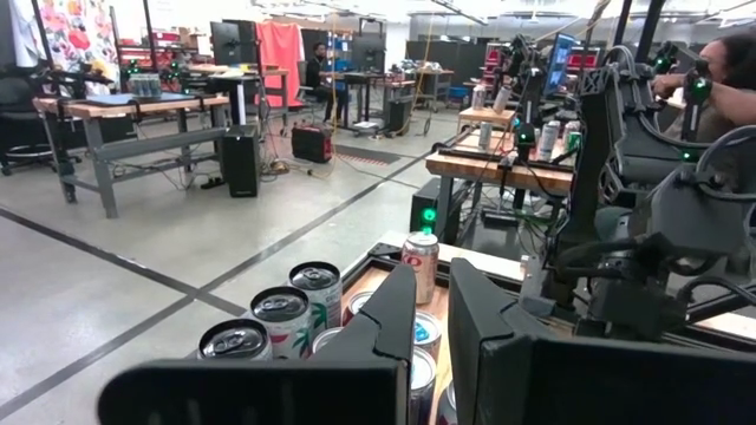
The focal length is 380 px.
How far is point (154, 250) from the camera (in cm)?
262.5
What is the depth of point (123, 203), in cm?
332.7
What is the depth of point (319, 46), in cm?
542.7
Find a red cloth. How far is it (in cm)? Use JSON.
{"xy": [277, 34], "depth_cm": 468.9}
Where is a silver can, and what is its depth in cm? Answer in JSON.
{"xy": [421, 243], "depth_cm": 65.5}
